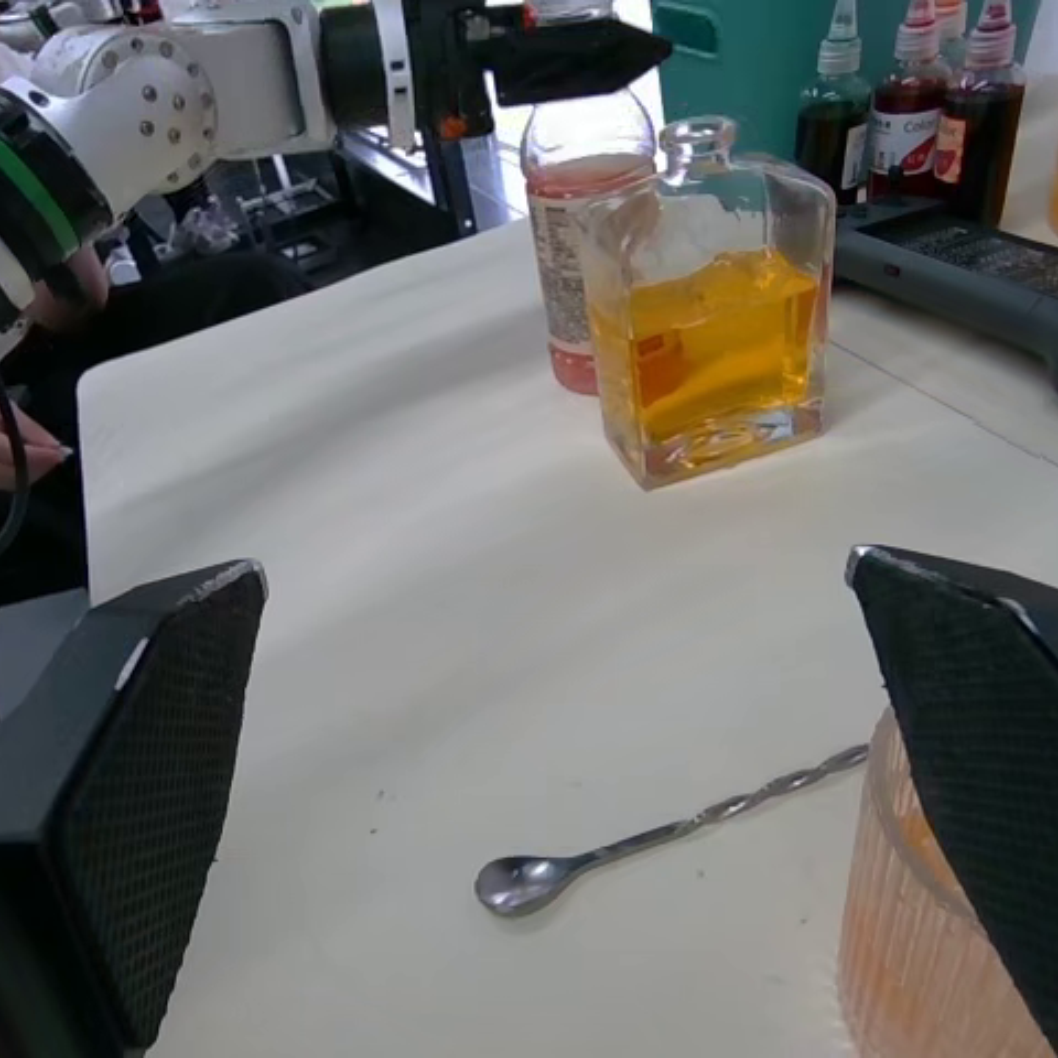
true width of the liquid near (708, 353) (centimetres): 9.5
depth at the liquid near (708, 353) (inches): 14.0
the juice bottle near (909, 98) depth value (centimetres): 46.9
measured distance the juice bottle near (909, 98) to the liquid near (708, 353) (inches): 9.7
